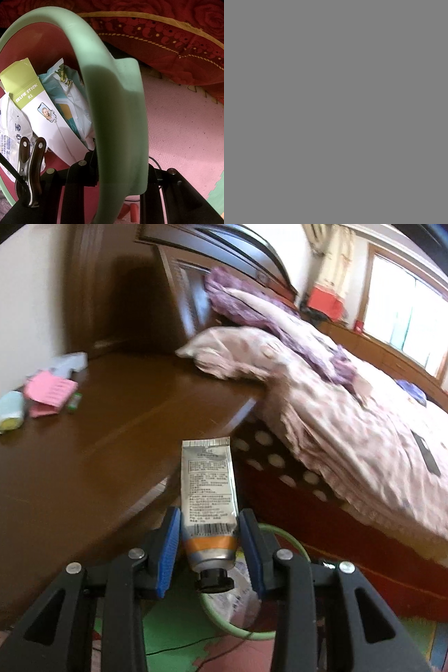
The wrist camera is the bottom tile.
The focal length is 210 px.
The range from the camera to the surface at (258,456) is 0.43 meters.
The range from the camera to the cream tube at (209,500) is 0.12 meters.
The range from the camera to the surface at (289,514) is 0.46 meters.
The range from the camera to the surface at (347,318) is 2.07 meters.
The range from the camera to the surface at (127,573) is 0.06 meters.
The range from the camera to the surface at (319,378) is 0.45 meters.
